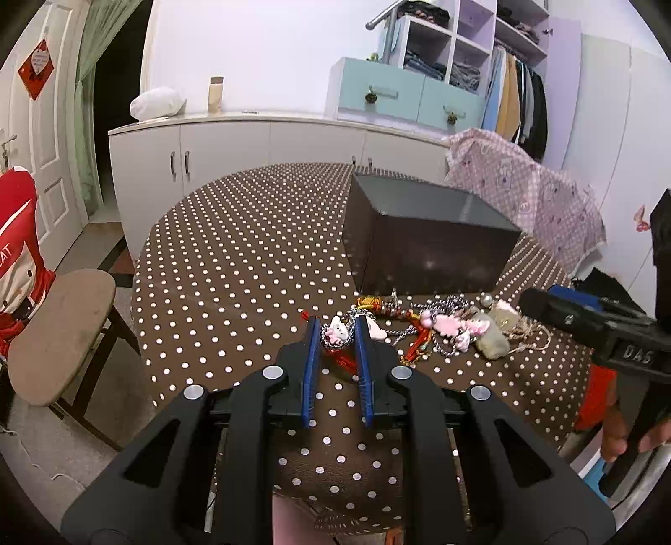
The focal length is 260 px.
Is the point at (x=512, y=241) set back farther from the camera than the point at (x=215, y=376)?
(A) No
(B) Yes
(B) Yes
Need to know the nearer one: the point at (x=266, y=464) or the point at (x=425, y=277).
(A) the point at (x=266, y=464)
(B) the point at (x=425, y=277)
(A) the point at (x=266, y=464)
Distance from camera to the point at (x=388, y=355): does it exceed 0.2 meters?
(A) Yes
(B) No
(B) No
